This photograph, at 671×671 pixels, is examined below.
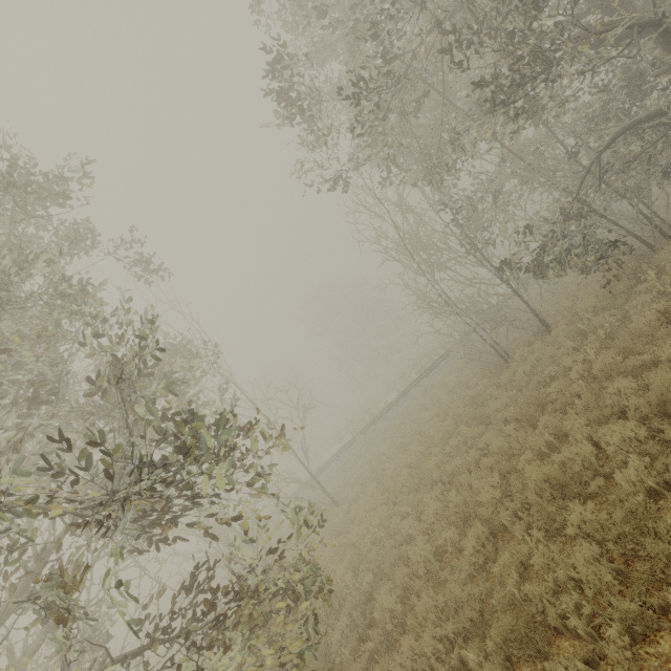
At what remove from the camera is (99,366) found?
9.00 m

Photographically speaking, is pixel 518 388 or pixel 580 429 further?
pixel 518 388

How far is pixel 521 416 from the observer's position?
873 centimetres

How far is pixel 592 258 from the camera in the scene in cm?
954

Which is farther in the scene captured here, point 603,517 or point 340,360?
point 340,360

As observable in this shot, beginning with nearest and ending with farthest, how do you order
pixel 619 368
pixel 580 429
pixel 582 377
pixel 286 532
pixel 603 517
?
pixel 603 517, pixel 580 429, pixel 619 368, pixel 582 377, pixel 286 532

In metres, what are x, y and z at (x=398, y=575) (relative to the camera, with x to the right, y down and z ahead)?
(1.34, 5.08, 7.11)

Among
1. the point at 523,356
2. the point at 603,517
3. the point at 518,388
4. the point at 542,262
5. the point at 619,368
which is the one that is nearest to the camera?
the point at 603,517

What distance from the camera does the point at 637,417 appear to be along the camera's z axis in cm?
599

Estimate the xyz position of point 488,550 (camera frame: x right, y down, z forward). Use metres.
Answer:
(3.02, 4.26, 6.63)

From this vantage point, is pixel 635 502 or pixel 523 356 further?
pixel 523 356

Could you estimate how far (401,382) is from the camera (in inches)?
1167

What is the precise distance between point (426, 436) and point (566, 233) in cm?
877

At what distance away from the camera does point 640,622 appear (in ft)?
12.1

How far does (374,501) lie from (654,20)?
14644mm

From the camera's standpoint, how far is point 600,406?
712 cm

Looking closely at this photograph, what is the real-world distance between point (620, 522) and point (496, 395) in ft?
26.1

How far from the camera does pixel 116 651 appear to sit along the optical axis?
82.9 feet

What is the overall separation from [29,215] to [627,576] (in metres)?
12.1

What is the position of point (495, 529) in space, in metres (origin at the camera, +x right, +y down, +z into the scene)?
(3.21, 3.91, 6.75)

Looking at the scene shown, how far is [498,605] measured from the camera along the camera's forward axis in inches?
210

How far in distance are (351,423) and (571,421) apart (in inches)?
937
